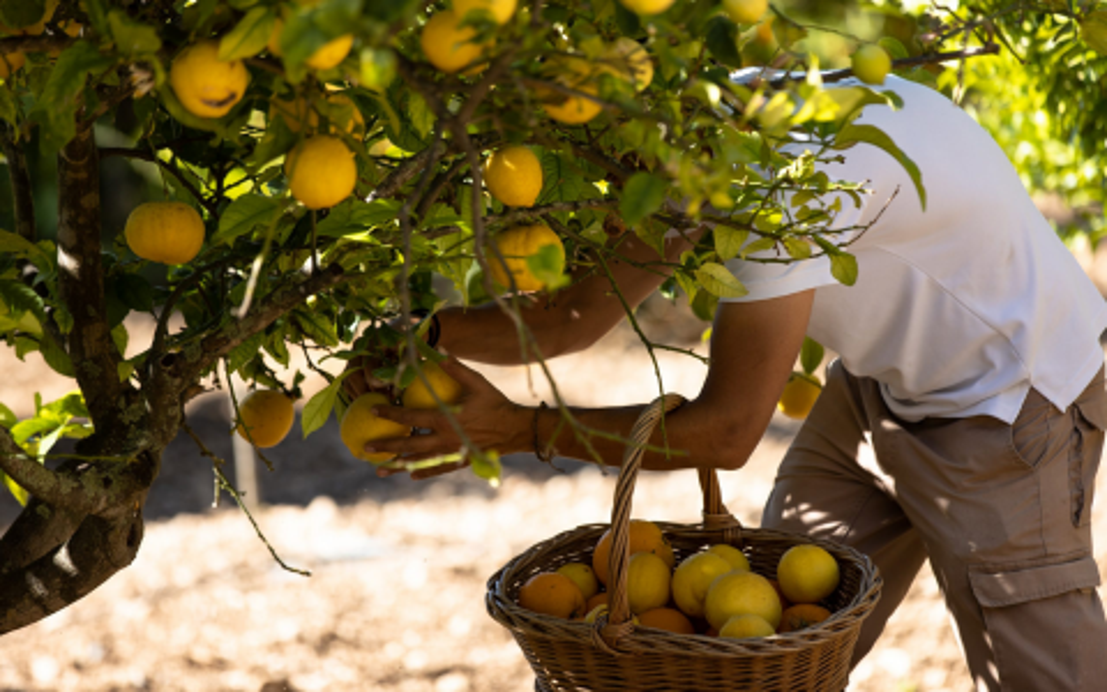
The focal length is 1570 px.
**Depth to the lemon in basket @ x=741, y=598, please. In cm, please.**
The lemon in basket @ x=741, y=598 lies at roughly 177 centimetres from the camera.

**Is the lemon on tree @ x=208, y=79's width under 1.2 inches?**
No

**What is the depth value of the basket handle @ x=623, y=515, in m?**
The range from the camera to the basket handle @ x=623, y=515 is 1.69 metres.

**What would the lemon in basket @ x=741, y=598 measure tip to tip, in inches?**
The longest measurement of the lemon in basket @ x=741, y=598 is around 3 inches.

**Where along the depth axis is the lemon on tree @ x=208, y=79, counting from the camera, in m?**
The range from the camera to the lemon on tree @ x=208, y=79 is 1.24 metres.

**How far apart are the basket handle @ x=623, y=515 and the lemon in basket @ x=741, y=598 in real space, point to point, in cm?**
Between the basket handle @ x=623, y=515 and the lemon in basket @ x=741, y=598, the distance is 19 centimetres.

